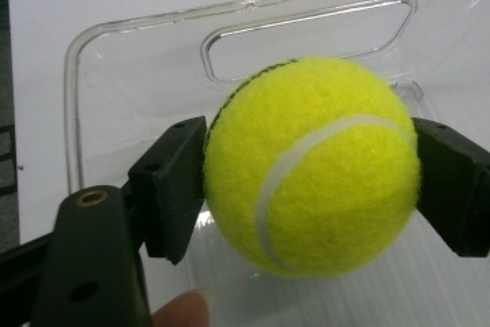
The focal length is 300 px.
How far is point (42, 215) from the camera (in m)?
0.14
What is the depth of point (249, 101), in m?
0.08
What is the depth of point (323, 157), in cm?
7.4
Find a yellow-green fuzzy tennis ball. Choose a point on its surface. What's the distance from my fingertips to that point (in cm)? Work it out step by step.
Where the fingertips would meet: at (300, 150), depth ≈ 10.8 cm
Yellow-green fuzzy tennis ball: at (312, 162), depth ≈ 7.4 cm
Forward = object depth - fingertip depth = 7.4 - 10.8 = -3.4 cm
Right of the fingertips ≈ 0.2 cm
Down from the fingertips ≈ 0.4 cm
Distance = sqrt(forward^2 + right^2 + down^2) = sqrt((-3.4)^2 + 0.2^2 + 0.4^2) = 3.4 cm
